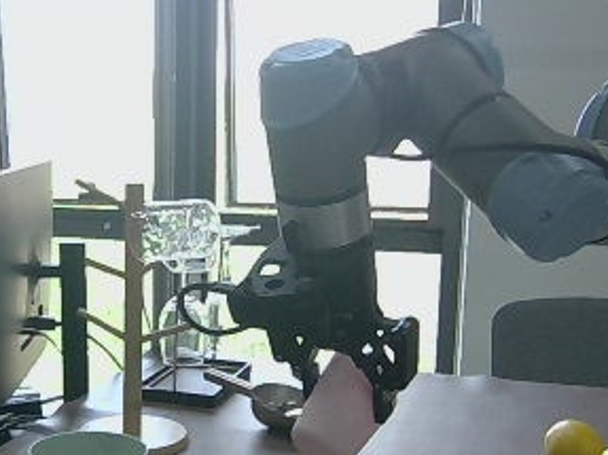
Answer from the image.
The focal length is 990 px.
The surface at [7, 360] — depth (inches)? Somewhere near 50.2 inches.
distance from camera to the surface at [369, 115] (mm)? 782 millimeters.
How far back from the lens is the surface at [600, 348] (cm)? About 208.5 centimeters.
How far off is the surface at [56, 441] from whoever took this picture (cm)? Close to 106.0 centimeters.
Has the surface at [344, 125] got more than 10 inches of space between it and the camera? Yes
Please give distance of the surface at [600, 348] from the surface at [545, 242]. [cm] roughly 137.5 centimeters
